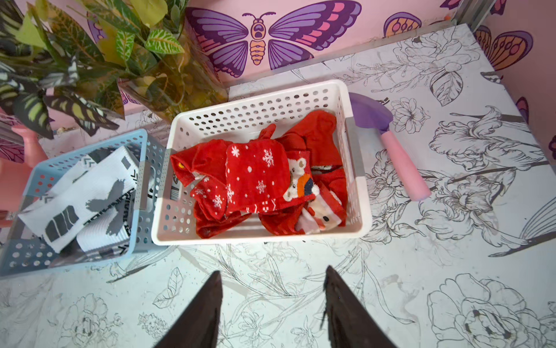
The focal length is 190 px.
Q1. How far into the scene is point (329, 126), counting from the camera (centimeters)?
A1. 31.6 centimeters.

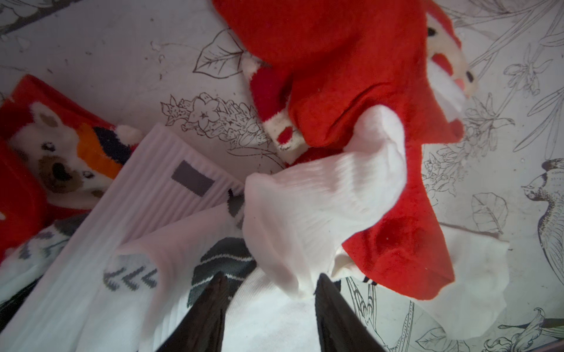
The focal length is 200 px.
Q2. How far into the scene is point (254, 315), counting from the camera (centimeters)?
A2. 12.4 centimeters.

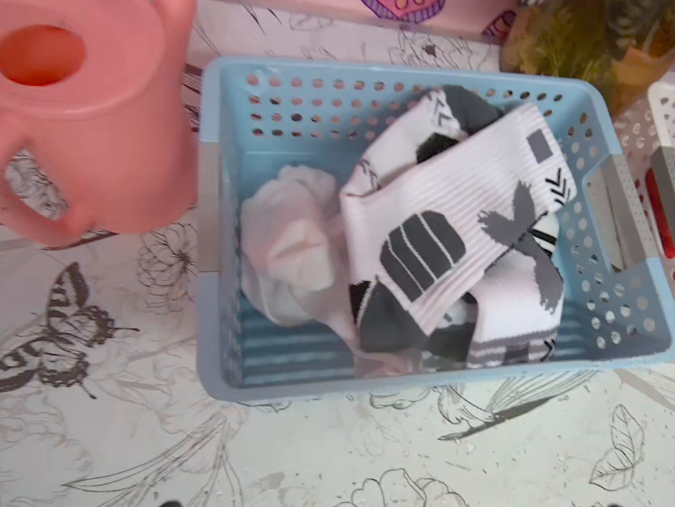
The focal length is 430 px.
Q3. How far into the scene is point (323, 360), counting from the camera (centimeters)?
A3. 30.7 centimeters.

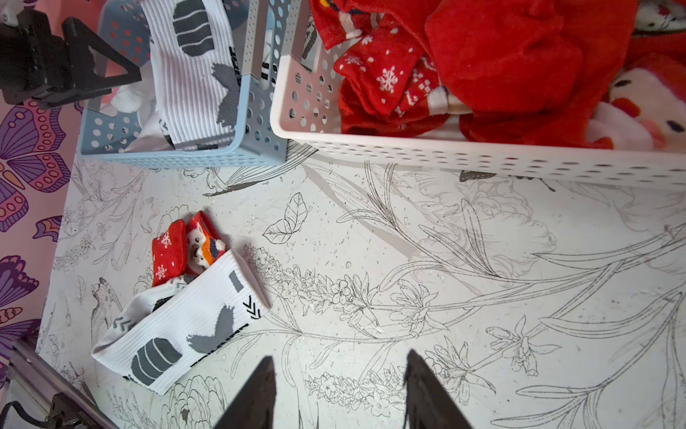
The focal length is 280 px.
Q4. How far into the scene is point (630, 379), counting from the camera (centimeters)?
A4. 18.4 centimeters.

